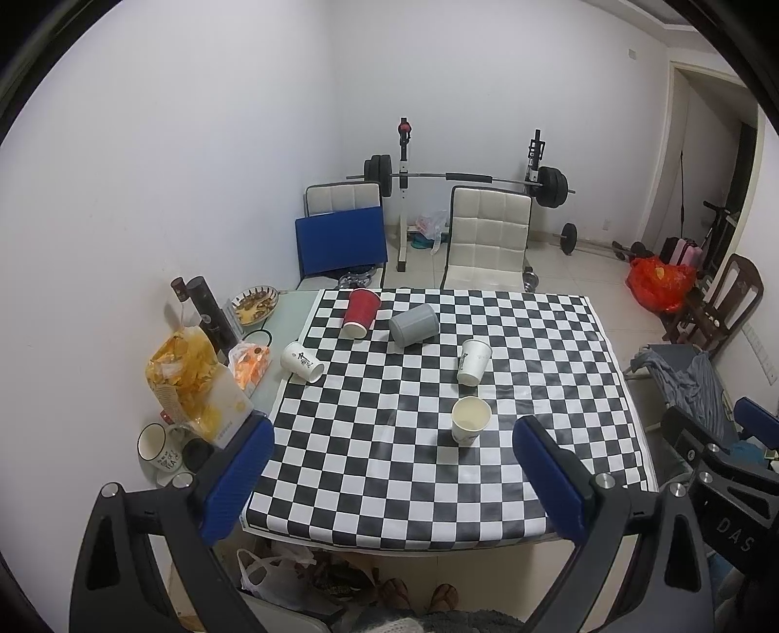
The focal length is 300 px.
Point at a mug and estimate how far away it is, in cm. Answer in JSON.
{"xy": [158, 446], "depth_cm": 47.0}
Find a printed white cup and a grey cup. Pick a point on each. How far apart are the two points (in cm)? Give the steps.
Printed white cup: at (302, 362), depth ≈ 62.8 cm
Grey cup: at (414, 325), depth ≈ 67.7 cm
Difference across the image ≈ 25.6 cm
Depth difference = 67.7 - 62.8 = 4.9 cm
Straight-line distance = sqrt(difference across the image^2 + depth difference^2) = sqrt(25.6^2 + 4.9^2) = 26.1 cm
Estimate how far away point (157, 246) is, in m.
0.50
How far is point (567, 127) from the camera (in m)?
1.62
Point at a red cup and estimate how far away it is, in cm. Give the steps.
Position in the image: (361, 313)
Edge pixels: (354, 339), (367, 290)
Apparent size = sqrt((367 - 354)^2 + (339 - 290)^2) = 51 px
Physical size ≈ 12.8 cm
Depth = focal length * physical size / apparent size = 300 * 12.8 / 51 = 75.3 cm
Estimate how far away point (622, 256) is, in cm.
225.4
